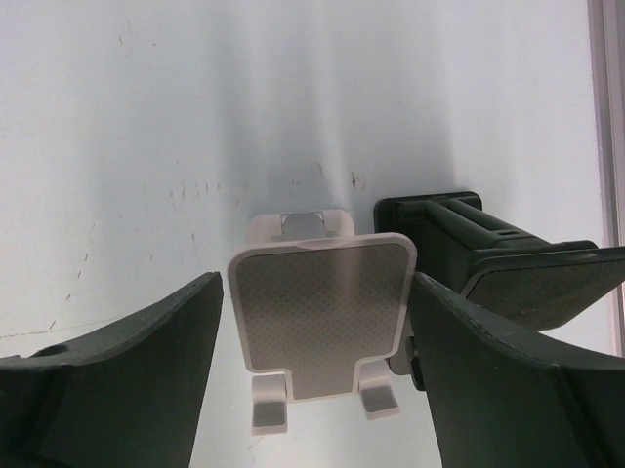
A string stretched from the surface at (x=38, y=48) to the white phone stand at (x=322, y=321) would measure twenty-three centimetres.
The real-world distance between the surface at (x=489, y=426) and the surface at (x=182, y=368) is approximately eight centimetres.
Taking depth into account, the surface at (x=79, y=316) and the surface at (x=464, y=208) are twenty-three centimetres apart.
The Euclidean distance from the surface at (x=278, y=198) to the surface at (x=604, y=107) measures twenty-four centimetres.
As far as I can tell, the surface at (x=278, y=198) is twenty-four centimetres from the camera.
